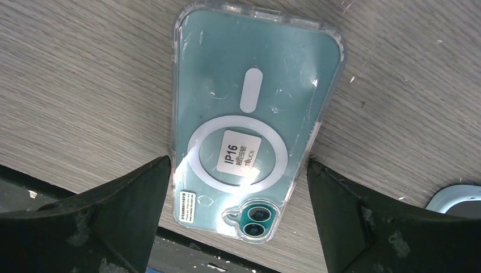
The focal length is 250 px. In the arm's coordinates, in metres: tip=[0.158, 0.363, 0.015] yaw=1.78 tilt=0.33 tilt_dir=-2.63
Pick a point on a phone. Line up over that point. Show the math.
Phone: pixel (259, 57)
Spot straight below the gripper: (236, 165)
Gap right in the picture ≈ 0.011 m
Gap up in the picture ≈ 0.067 m
Picture right, in the arm's axes = (cos(yaw), sin(yaw)) = (cos(1.78), sin(1.78)) = (-0.208, 0.978)
Picture up, in the arm's axes = (-sin(yaw), cos(yaw)) = (-0.978, -0.208)
Move = gap right × picture right + gap up × picture up = 0.011 × (-0.208, 0.978) + 0.067 × (-0.978, -0.208) = (-0.068, -0.003) m
Goal = tip + move = (0.158, 0.363) + (-0.068, -0.003) = (0.090, 0.360) m
Distance to move = √((-0.068)² + (-0.003)²) = 0.068 m
Lined up already (within 0.02 m)? 0.068 ≥ 0.02, so no
